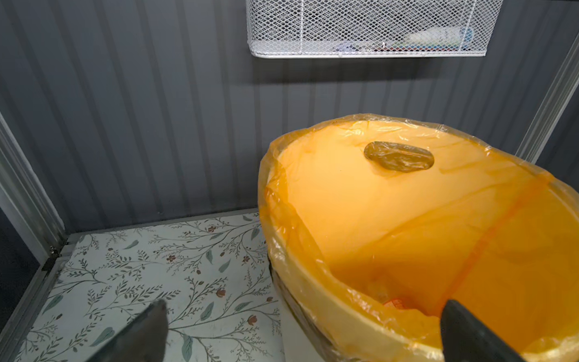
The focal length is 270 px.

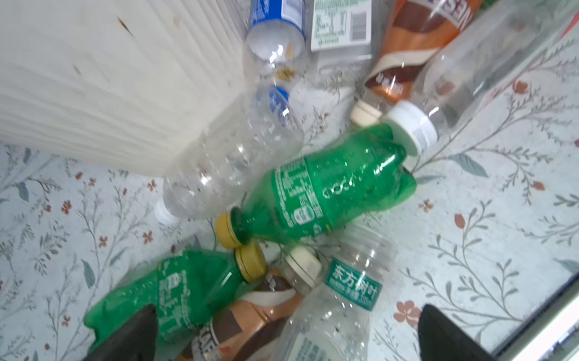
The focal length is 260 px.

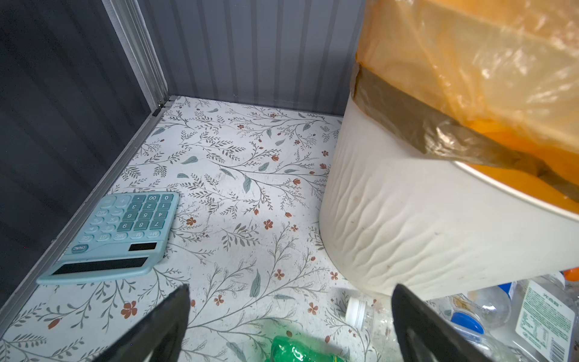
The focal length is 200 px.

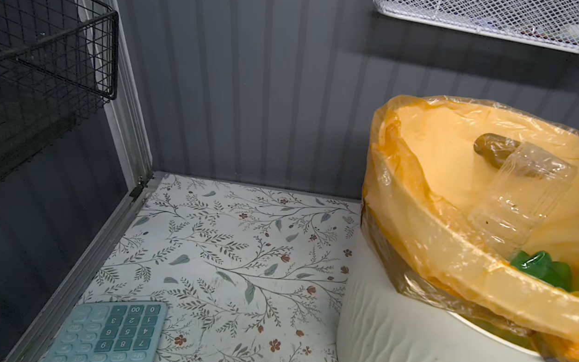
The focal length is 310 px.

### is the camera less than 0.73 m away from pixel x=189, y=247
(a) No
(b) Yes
b

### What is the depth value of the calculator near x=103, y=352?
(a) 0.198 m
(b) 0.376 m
b

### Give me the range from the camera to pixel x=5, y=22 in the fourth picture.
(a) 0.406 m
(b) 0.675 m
a

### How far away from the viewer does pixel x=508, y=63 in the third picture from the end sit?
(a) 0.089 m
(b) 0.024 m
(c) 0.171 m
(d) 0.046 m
c

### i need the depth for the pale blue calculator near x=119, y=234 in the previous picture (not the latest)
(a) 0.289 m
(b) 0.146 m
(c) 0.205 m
a

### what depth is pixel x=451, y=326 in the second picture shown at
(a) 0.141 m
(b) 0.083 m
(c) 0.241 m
b

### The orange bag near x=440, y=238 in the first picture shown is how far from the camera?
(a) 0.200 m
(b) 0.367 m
b

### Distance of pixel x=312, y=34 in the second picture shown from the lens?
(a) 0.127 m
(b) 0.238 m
b

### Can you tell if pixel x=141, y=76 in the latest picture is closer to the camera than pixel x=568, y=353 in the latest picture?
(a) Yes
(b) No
b

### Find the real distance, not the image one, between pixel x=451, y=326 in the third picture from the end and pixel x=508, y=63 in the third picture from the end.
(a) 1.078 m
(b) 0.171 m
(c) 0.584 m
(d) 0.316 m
b

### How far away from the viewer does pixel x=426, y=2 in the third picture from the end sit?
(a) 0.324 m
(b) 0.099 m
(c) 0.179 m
c

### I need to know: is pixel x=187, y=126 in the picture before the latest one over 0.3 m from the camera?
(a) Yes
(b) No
a

